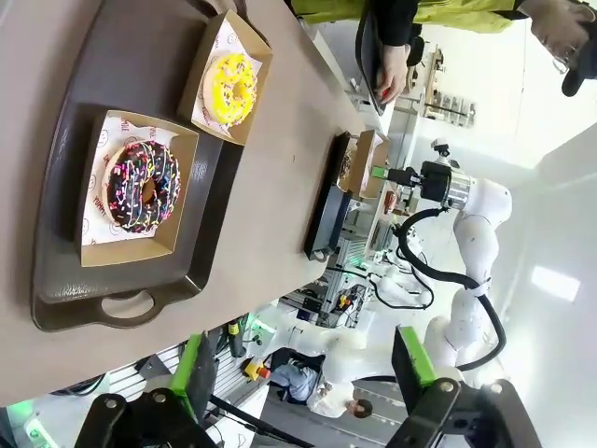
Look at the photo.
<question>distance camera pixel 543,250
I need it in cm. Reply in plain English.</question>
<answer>Seen from the camera, pixel 543,250 lies at a depth of 283.1 centimetres.</answer>
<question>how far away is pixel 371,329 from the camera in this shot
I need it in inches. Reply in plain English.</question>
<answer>The camera sees pixel 371,329 at a depth of 106.4 inches.</answer>
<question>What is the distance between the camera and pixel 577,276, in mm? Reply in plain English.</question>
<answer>Pixel 577,276 is at a depth of 2020 millimetres.</answer>
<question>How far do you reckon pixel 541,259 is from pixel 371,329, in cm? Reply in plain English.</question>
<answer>The real-world distance between pixel 541,259 and pixel 371,329 is approximately 195.7 centimetres.</answer>
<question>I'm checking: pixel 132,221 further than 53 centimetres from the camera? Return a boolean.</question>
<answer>false</answer>
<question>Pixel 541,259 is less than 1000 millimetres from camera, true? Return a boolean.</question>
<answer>false</answer>
